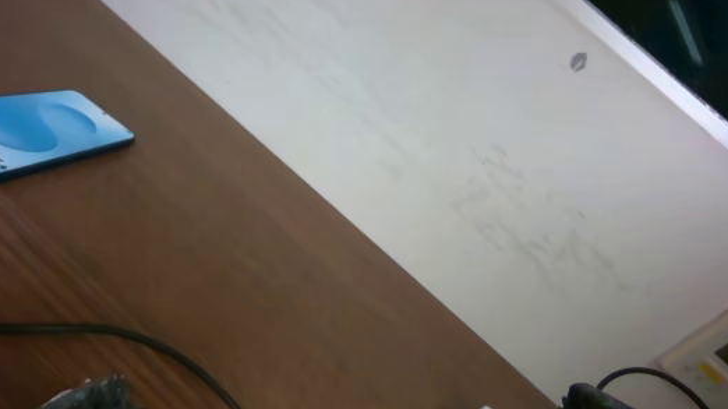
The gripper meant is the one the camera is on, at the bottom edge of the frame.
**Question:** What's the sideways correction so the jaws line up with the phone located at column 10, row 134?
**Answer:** 0.253 m to the left

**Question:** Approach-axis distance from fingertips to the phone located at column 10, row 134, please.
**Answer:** 0.260 m

